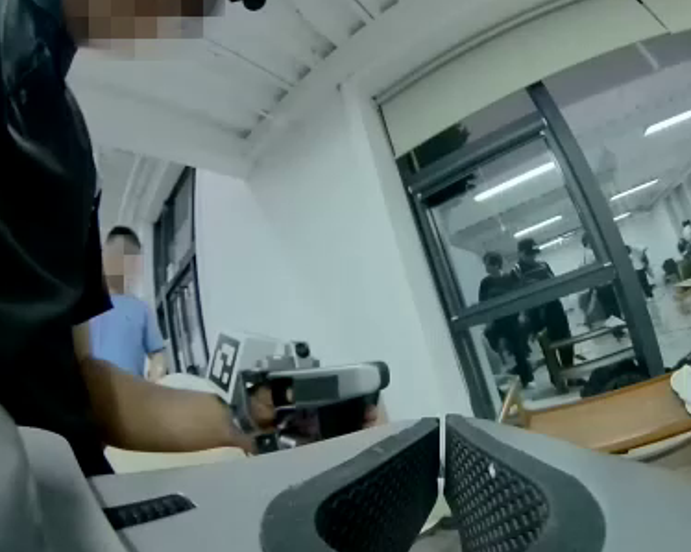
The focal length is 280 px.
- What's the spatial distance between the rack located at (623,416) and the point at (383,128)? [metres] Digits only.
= 1.84
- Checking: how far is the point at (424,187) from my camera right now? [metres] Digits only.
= 1.48
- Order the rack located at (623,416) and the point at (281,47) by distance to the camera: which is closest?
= rack located at (623,416)
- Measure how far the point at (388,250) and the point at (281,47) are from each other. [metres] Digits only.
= 1.44
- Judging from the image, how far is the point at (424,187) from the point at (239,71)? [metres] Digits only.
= 1.40
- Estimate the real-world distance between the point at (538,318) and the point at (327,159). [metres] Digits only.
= 1.51
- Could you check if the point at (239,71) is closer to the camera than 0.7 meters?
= no
